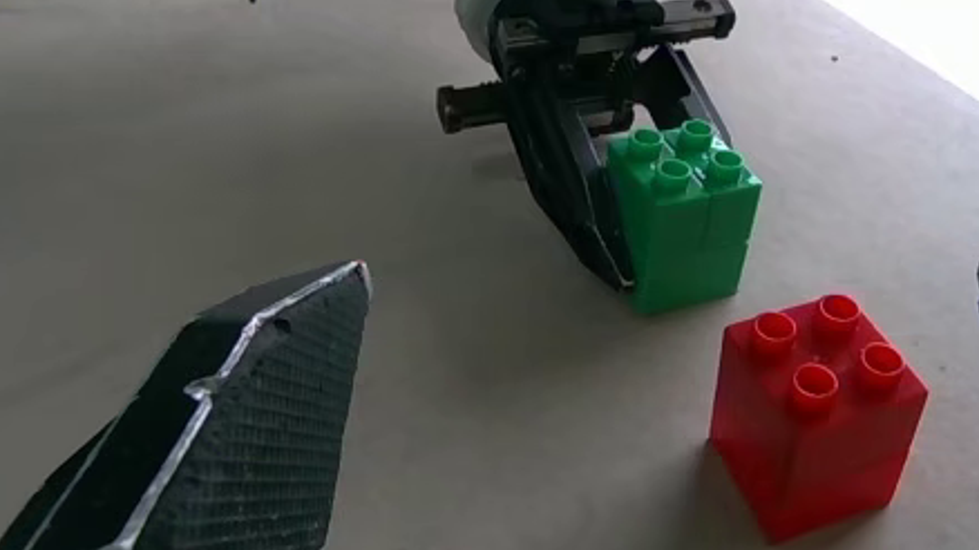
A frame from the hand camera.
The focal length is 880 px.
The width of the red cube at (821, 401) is five centimetres.
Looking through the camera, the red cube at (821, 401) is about seventeen centimetres away.
